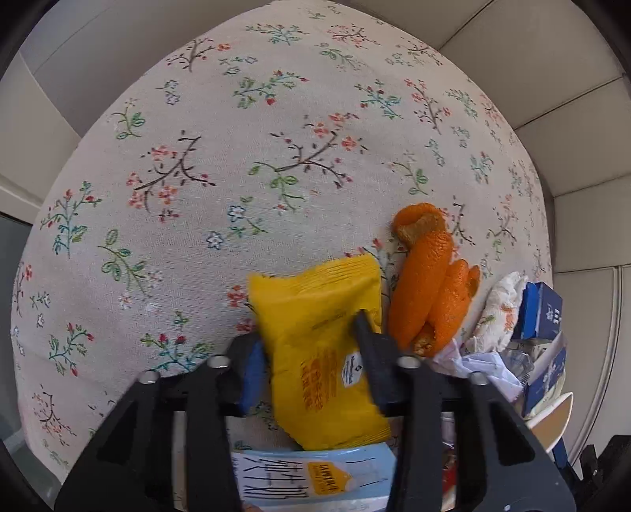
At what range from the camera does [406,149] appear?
0.513 ft

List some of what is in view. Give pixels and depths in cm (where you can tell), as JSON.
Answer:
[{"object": "floral-cloth table", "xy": [276, 118], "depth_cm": 13.4}, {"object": "yellow snack packet", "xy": [315, 315], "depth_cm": 9.9}, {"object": "pale blue carton", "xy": [315, 480]}]

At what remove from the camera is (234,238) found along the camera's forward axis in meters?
0.123

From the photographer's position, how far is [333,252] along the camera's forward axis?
13.7 centimetres

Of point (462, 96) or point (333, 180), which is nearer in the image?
point (333, 180)

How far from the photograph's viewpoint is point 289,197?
0.133m

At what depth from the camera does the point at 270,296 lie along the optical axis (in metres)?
0.096

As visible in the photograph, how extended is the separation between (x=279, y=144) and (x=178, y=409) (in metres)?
0.143

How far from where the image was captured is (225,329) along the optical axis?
0.381 ft

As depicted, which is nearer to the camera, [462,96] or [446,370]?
[446,370]

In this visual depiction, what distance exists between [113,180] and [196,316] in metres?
0.096

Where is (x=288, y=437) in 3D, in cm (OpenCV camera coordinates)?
(-1.6, 11.0, 11.8)

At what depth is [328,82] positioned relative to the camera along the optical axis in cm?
14.6

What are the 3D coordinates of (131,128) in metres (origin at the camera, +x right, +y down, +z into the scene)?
(-0.117, -0.082, 0.105)

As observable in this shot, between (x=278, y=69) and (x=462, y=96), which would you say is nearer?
(x=278, y=69)

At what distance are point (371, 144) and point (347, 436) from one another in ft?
0.600

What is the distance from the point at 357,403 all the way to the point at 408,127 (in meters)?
0.189

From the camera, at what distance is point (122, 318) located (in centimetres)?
9.6
